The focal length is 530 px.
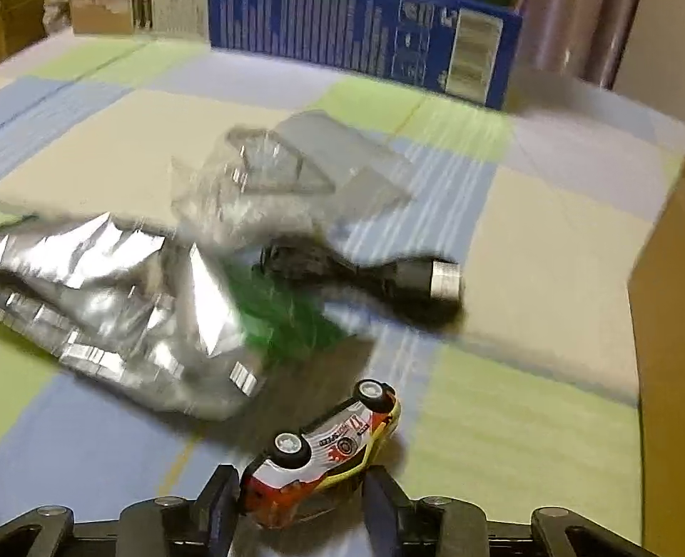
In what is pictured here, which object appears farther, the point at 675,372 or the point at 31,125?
the point at 31,125

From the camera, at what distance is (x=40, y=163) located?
0.31 m

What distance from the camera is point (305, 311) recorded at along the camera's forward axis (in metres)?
0.19

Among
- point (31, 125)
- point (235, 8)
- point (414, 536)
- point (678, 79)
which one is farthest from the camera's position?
point (678, 79)

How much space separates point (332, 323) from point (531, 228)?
0.16 metres

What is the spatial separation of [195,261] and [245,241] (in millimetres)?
58

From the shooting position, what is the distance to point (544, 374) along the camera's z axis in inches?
8.77

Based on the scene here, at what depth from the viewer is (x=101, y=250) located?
7.69 inches

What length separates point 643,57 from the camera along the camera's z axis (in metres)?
0.95

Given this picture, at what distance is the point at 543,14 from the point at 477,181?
3.709 ft

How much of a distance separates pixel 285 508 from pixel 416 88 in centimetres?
39.3

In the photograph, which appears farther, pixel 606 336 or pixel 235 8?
pixel 235 8

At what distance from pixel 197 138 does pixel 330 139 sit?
0.10 meters

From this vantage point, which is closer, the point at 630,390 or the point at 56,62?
the point at 630,390

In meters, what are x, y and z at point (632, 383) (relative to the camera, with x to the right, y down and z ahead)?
(0.139, 0.045, 0.225)

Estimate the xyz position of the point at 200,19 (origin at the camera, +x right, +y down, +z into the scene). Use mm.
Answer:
(-133, -259, 470)

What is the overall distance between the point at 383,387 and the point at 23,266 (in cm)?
14.8

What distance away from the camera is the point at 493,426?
0.20 metres

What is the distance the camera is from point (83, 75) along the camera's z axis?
422 mm

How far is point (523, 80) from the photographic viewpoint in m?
0.50

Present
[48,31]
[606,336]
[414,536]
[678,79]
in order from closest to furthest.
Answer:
[414,536] → [606,336] → [678,79] → [48,31]

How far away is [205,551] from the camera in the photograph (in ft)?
0.27

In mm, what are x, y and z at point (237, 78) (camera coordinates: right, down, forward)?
(-84, -169, 421)
